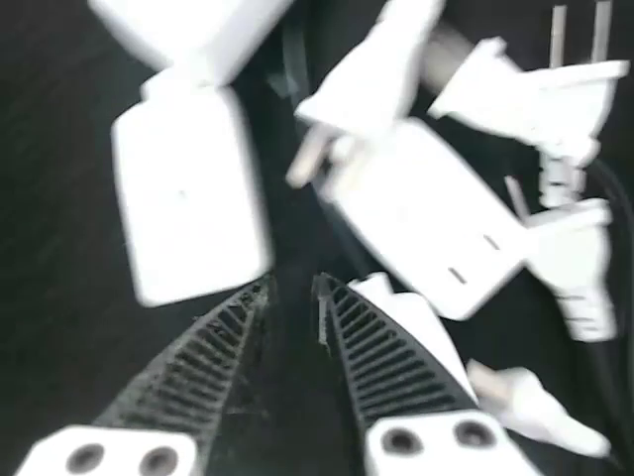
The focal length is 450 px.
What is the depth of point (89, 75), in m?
0.126
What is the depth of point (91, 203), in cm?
13.2
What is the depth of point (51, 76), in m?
0.126
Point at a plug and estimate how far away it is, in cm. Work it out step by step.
Location: (569, 257)
Edges: (527, 266), (609, 245)
Size in pixels = sqrt((609 - 527)**2 + (266 - 245)**2) = 85 px
Real size ~ 2.1 cm
Depth = focal length * real size / size in pixels = 450 * 2.1 / 85 = 11.1 cm
